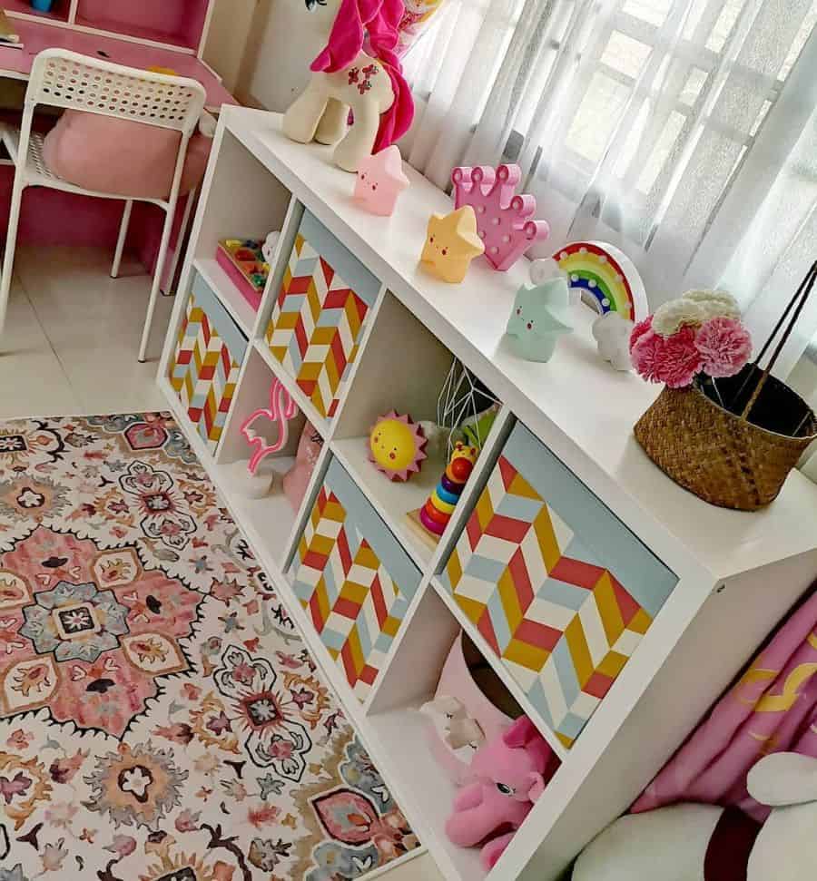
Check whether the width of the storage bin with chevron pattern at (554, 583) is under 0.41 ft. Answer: no
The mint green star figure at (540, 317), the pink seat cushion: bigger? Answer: When the mint green star figure at (540, 317) is compared to the pink seat cushion, the one with the greater longest dimension is the pink seat cushion.
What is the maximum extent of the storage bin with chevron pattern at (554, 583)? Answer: The maximum extent of the storage bin with chevron pattern at (554, 583) is roughly 1.5 ft.
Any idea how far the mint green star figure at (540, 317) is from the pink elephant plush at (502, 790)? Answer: Straight-line distance, the mint green star figure at (540, 317) to the pink elephant plush at (502, 790): 2.5 ft.
